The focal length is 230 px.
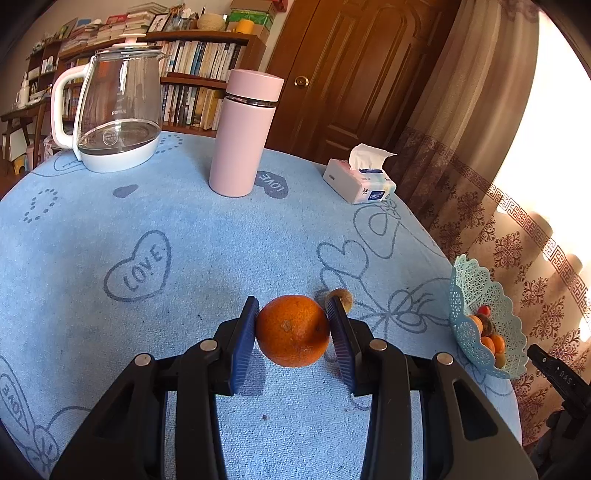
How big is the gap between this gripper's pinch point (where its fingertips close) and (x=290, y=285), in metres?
0.084

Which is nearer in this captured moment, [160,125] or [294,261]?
[294,261]

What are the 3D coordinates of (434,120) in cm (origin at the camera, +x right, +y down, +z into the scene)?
(60.0, -52.3, 72.6)

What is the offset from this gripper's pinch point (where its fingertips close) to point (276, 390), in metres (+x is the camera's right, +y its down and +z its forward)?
(-0.012, 0.069, 0.006)

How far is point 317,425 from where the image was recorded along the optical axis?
0.122 m

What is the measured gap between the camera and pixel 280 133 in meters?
1.162

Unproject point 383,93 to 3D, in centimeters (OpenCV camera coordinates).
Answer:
(49.2, -82.4, 97.3)

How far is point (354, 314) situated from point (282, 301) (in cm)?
12.9

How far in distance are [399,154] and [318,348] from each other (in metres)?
1.095

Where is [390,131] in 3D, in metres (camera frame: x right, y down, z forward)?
(0.554, -0.641, 1.102)

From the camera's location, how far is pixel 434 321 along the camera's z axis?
23.9cm

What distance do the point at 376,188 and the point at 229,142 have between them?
0.904 feet

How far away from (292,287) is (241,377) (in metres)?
0.140

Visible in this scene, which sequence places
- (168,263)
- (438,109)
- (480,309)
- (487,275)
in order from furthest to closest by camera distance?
(438,109) → (487,275) → (480,309) → (168,263)

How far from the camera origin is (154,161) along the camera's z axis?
29.2cm

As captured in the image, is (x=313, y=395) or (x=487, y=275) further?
(x=487, y=275)

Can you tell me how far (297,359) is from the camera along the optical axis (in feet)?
0.331

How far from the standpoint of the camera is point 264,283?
206 mm

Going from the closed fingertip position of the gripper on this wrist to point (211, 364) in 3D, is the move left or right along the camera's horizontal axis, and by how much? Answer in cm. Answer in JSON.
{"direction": "left", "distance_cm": 2.9}

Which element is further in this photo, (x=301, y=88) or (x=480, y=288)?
(x=301, y=88)

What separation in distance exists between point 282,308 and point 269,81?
22.4 cm

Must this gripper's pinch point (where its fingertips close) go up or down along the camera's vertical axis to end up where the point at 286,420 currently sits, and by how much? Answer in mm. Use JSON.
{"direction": "down", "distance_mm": 86}

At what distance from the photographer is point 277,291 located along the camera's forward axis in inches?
8.02

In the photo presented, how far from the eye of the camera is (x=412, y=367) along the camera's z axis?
0.218ft

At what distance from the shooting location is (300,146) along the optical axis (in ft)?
3.934

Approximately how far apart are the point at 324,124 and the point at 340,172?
89.6cm

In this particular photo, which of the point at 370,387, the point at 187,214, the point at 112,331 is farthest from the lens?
the point at 187,214
